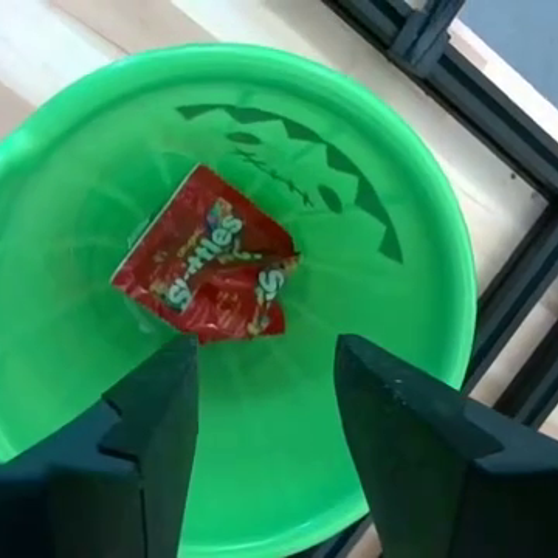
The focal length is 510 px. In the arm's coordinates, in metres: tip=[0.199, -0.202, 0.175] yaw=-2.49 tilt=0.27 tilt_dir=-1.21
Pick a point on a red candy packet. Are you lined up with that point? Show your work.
Red candy packet: at (206, 268)
Where the gripper would land: (230, 283)
Error right in the image ~ -0.012 m
Error up in the image ~ 0.007 m
Image right, in the arm's axes = (cos(yaw), sin(yaw)) = (cos(-2.49), sin(-2.49)) = (-0.795, -0.606)
Image up, in the arm's axes = (-sin(yaw), cos(yaw)) = (0.606, -0.795)
Move = error right * image right + error up * image up = -0.012 * (-0.795, -0.606) + 0.007 * (0.606, -0.795) = (0.014, 0.002) m
New position = tip + move = (0.199, -0.202) + (0.014, 0.002) = (0.213, -0.200) m
Distance to move = sqrt(0.014**2 + 0.002**2) = 0.014 m
Lined up (within 0.02 m)? 0.014 < 0.02, so yes
